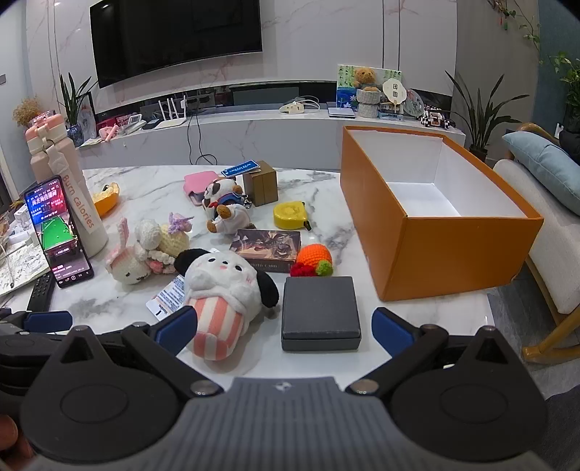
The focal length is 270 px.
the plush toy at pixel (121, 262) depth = 27.8 cm
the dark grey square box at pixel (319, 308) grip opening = 6.7 cm
